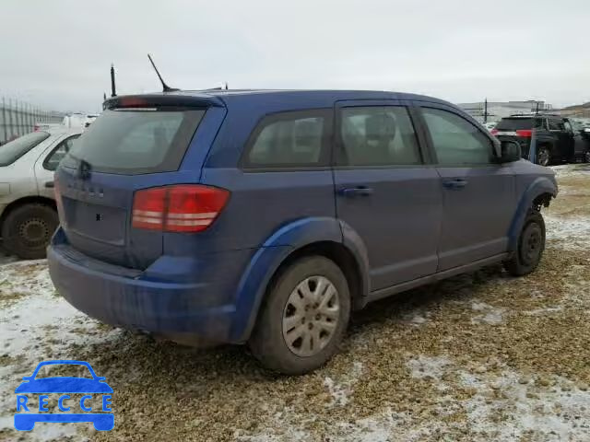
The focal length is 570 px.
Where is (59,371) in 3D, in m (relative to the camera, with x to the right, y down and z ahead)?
(-1.43, 0.92, 3.48)

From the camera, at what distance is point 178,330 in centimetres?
289

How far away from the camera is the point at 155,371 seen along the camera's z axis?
11.4ft

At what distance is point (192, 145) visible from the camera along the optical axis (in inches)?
116

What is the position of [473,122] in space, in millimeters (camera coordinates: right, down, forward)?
(1452, -799, 4656)

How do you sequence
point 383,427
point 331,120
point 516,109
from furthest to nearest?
1. point 516,109
2. point 331,120
3. point 383,427

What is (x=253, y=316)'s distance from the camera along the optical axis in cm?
303

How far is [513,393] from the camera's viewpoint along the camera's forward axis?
3137 mm

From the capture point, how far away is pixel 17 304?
4.69 m

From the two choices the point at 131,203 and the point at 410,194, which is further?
the point at 410,194

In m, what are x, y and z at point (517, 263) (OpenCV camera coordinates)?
(2.02, 0.39, 5.20)

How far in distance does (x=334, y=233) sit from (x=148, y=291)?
111 centimetres

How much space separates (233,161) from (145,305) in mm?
858

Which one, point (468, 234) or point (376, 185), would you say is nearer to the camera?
point (376, 185)

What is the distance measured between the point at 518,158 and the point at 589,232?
3.08 meters

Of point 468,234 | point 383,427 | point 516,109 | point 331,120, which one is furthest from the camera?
point 516,109

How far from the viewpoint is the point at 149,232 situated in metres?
2.88

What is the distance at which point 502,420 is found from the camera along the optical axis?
113 inches

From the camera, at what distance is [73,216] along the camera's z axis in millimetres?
3400

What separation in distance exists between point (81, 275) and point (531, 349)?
2.81 m

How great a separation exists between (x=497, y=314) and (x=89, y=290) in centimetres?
296

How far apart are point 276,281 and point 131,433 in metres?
1.06

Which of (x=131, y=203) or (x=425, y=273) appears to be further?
(x=425, y=273)
